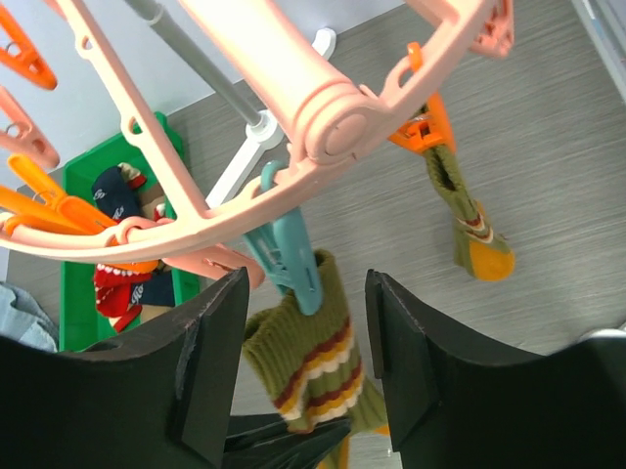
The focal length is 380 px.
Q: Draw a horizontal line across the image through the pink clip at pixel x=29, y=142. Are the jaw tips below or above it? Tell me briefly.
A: In the image, the jaw tips are below the pink clip at pixel x=29, y=142.
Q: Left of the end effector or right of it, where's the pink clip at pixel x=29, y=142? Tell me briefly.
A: Left, as far as I can tell.
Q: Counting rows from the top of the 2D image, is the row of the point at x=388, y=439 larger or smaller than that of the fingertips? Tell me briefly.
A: The row number is larger for the point at x=388, y=439.
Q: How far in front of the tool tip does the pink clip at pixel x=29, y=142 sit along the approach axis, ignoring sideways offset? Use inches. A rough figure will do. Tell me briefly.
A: Roughly 4 in ahead of the tips.
